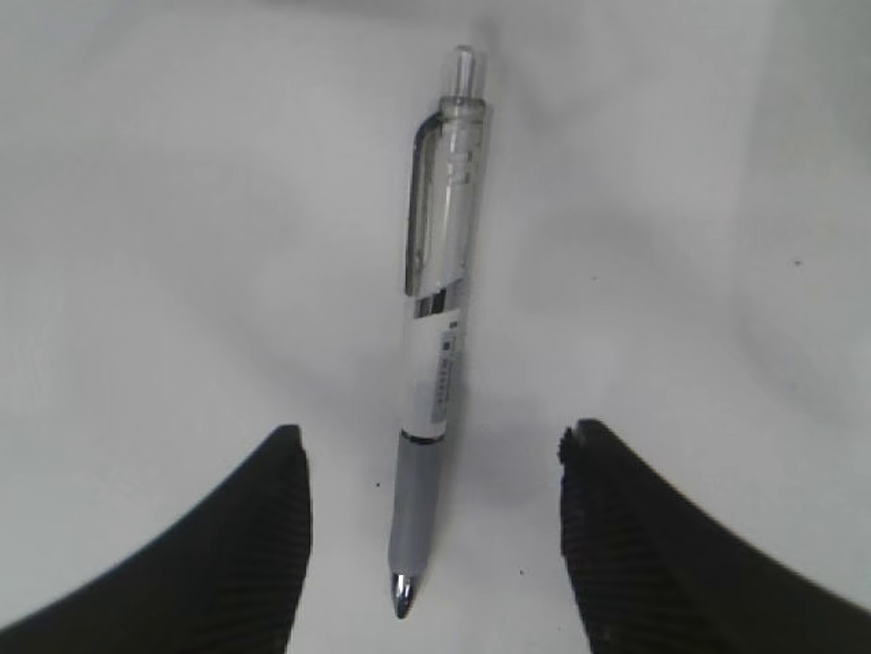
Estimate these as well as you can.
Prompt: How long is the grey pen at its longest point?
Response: Around 15.4 cm, longest side.

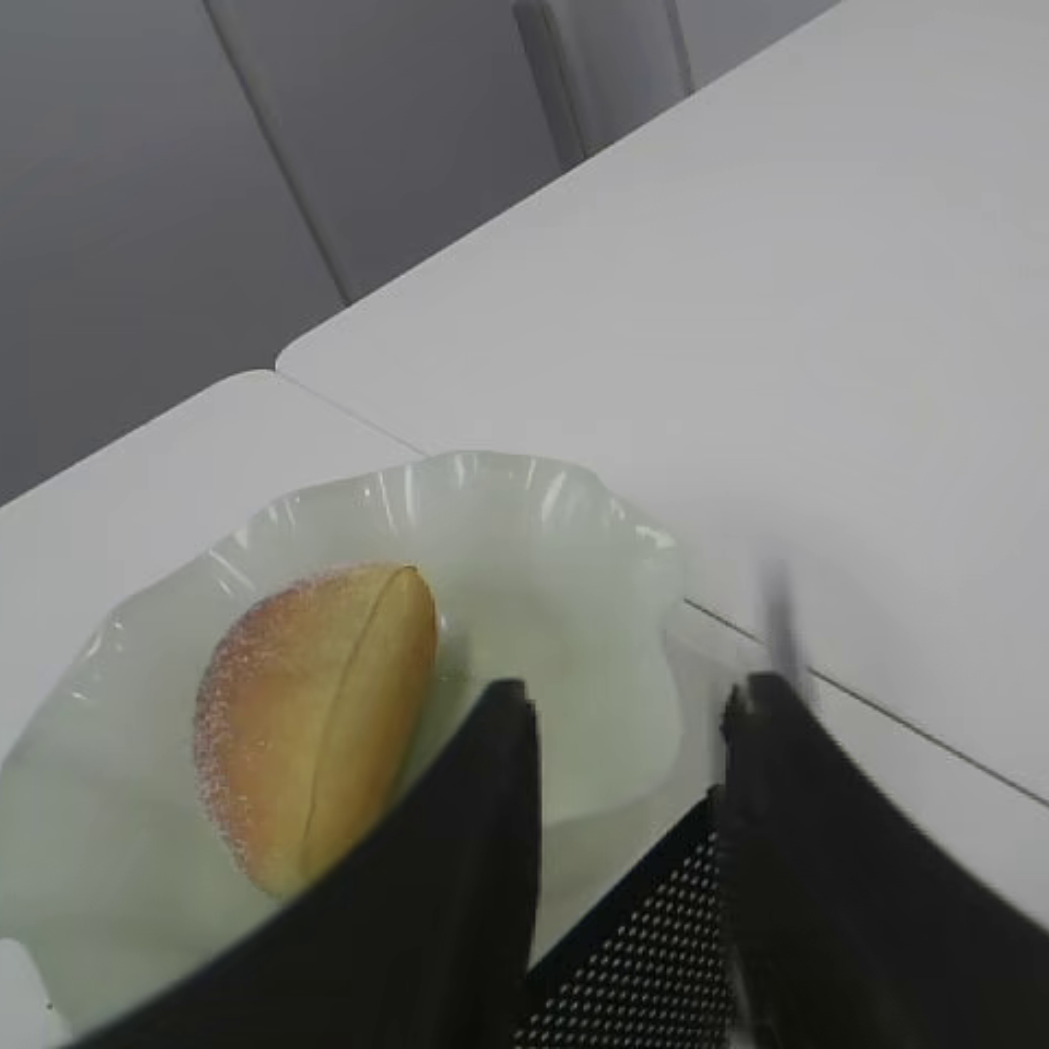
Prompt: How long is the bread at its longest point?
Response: Around 10.3 cm, longest side.

